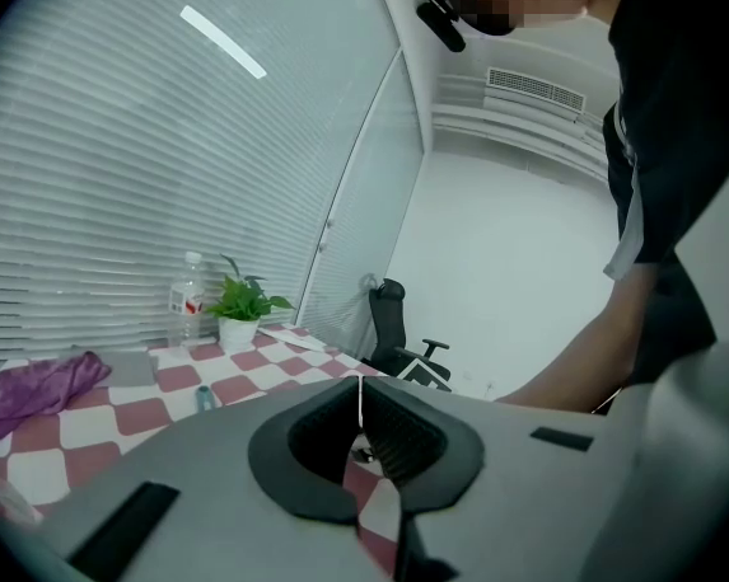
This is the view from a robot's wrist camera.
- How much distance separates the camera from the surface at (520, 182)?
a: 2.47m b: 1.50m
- b
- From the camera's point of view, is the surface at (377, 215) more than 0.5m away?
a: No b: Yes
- b
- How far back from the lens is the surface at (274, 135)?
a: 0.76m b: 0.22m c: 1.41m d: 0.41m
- d
